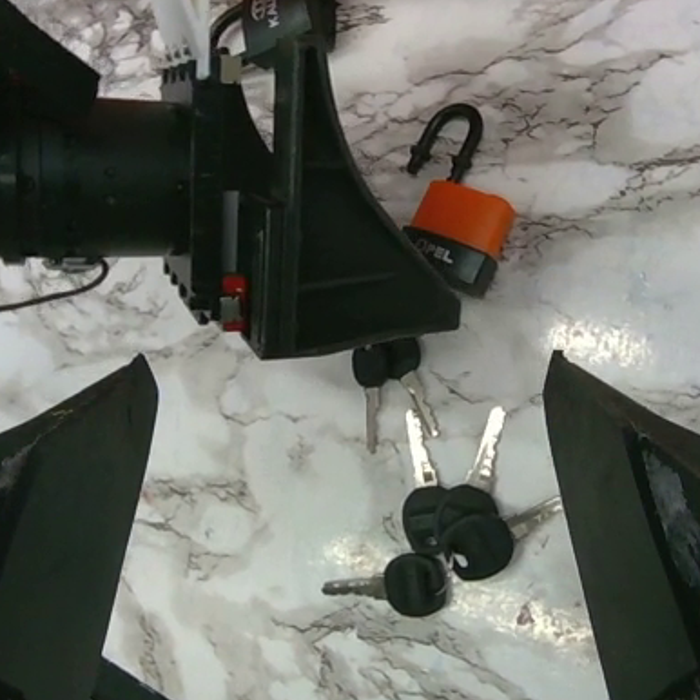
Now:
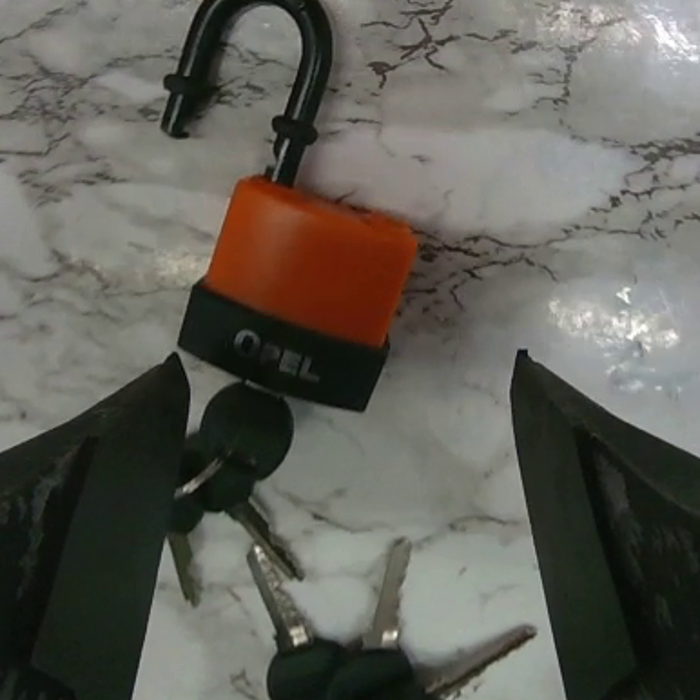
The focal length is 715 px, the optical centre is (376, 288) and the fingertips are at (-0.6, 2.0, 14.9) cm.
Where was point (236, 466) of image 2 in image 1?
[406, 353]
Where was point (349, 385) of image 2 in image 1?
[473, 272]
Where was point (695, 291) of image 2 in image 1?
[675, 240]
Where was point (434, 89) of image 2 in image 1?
[529, 147]
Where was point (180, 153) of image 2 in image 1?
[412, 186]
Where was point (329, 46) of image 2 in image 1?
[481, 129]
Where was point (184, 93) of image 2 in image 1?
[418, 155]
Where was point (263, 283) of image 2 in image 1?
[437, 220]
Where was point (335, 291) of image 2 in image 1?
[467, 222]
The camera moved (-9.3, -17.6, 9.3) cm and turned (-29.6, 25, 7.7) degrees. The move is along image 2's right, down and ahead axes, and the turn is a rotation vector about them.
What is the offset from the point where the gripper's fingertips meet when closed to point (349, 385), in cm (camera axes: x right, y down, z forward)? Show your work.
Same point in image 1: (473, 272)
Lens distortion: small
With the camera's turn undone = (473, 272) rotated by (29.6, -25, -7.7) degrees = (102, -148)
Shift in y = -148 − 385 = -533 px
Pixels from centre = -148 − 288 = -436 px
Depth = (focal length × move down − pixels from centre × move ahead) ÷ shift = (715 × (-17.6) − (-436) × 9.3) ÷ (-533) = (-12584 − (-4054.8)) ÷ (-533) = -8529.2 ÷ (-533) = 16.0 cm
Right of the camera = (x − centre x) × depth ÷ focal length = (349 − 376) × 16.0 ÷ 715 = -0.6 cm
Down from the camera = (y − centre y) × depth ÷ focal length = (385 − 288) × 16.0 ÷ 715 = 2.2 cm
Offset = (right, down, depth) − fingertips = (-0.6, 2.2, 16.0) − (-0.6, 2.0, 14.9) = (0.0, 0.2, 1.1) cm
Is that point where the fingertips would close? maybe
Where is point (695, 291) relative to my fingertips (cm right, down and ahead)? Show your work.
Same point in image 1: (675, 240)
Lens distortion: small
With the camera's turn undone = (675, 240) rotated by (29.6, -25, -7.7) degrees = (328, -191)
Shift in y = -191 − 291 = -482 px
Pixels from centre = -191 − 288 = -479 px
Depth = (focal length × move down − pixels from centre × move ahead) ÷ shift = (715 × (-17.6) − (-479) × 9.3) ÷ (-482) = (-12584 − (-4454.7)) ÷ (-482) = -8129.3 ÷ (-482) = 16.9 cm
Right of the camera = (x − centre x) × depth ÷ focal length = (695 − 376) × 16.9 ÷ 715 = 7.5 cm
Down from the camera = (y − centre y) × depth ÷ focal length = (291 − 288) × 16.9 ÷ 715 = 0.1 cm
Offset = (right, down, depth) − fingertips = (7.5, 0.1, 16.9) − (-0.6, 2.0, 14.9) = (8.1, -1.9, 2.0) cm
Is that point where the fingertips would close? no
